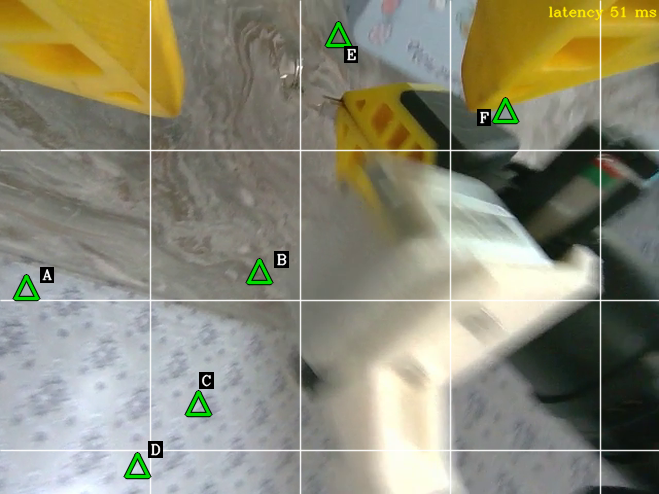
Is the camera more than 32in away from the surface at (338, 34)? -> no
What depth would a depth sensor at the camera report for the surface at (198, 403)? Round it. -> roughly 25in
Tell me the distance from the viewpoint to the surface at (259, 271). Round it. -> roughly 25in
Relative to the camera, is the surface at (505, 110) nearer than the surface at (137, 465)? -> yes
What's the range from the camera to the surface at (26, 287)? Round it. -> roughly 21in
